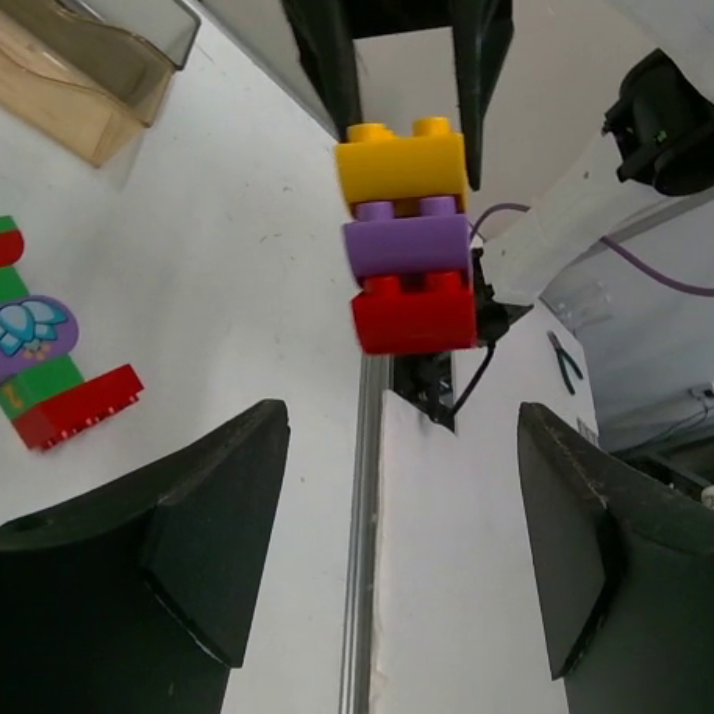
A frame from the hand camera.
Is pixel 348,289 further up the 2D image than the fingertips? yes
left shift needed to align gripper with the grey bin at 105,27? yes
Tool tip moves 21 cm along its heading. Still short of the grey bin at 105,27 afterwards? yes
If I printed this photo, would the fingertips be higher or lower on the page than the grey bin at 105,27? lower
